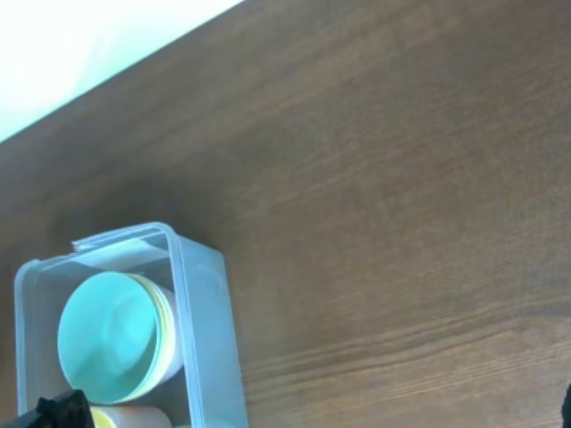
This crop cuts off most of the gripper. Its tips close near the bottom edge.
The cup near column 121, row 355 is positioned to the gripper's left.
The along-axis distance from the fingertips to the cup near column 121, row 355 works out to 310 mm.
